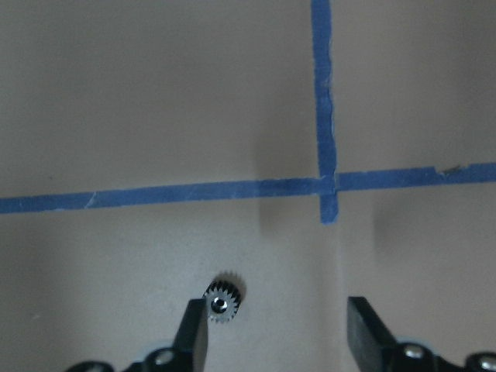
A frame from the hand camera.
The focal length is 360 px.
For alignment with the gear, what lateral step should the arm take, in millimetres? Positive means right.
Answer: -28
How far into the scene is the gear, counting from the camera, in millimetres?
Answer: 210
